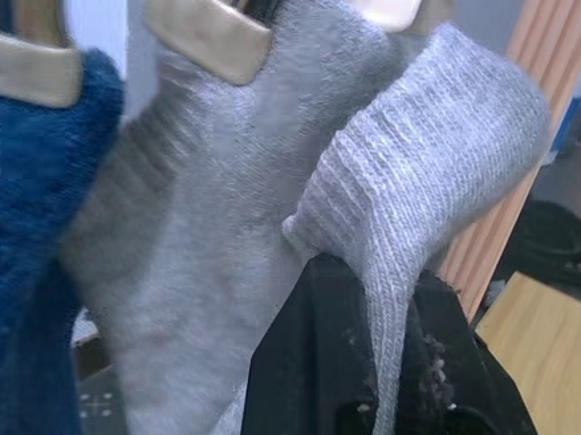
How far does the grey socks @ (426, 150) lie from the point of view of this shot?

8.1 centimetres

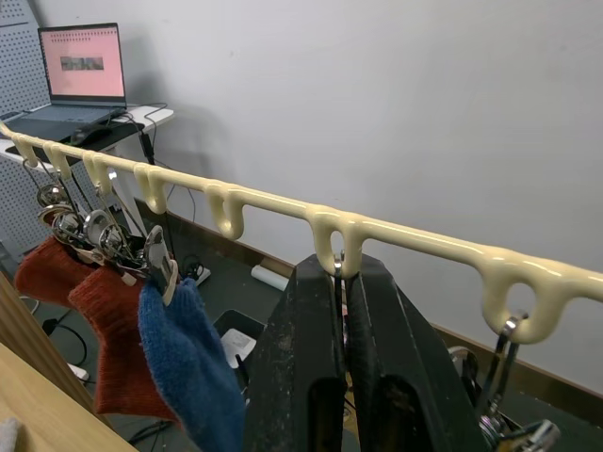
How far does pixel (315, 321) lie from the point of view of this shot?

6.9 centimetres

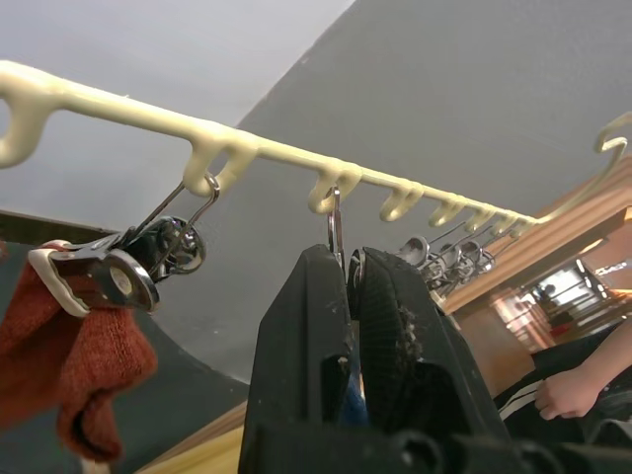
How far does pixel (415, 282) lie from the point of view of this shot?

8.2 centimetres

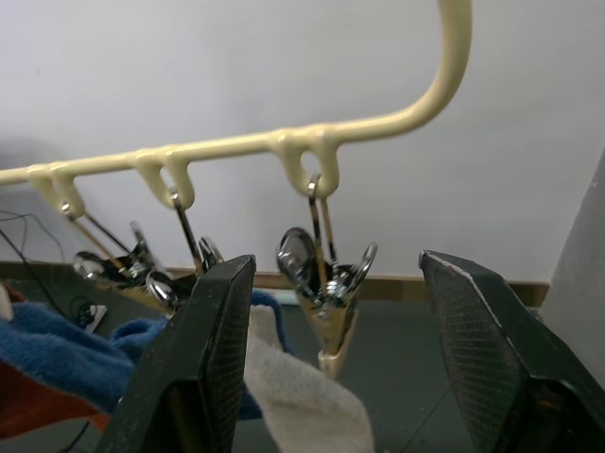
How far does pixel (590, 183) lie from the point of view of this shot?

72.4 centimetres

